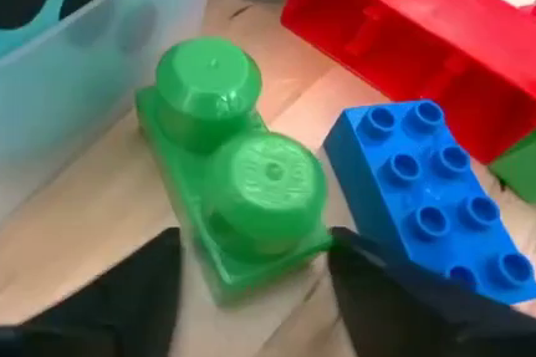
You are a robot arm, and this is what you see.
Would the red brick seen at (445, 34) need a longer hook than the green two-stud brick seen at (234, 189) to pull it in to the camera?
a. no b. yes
b
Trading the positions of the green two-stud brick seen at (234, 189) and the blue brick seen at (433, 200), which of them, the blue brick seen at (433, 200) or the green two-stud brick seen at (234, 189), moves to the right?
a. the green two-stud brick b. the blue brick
a
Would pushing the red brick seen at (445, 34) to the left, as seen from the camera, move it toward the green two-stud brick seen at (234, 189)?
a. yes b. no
a
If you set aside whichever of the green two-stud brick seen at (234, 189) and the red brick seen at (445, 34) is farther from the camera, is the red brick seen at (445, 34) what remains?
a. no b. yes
a
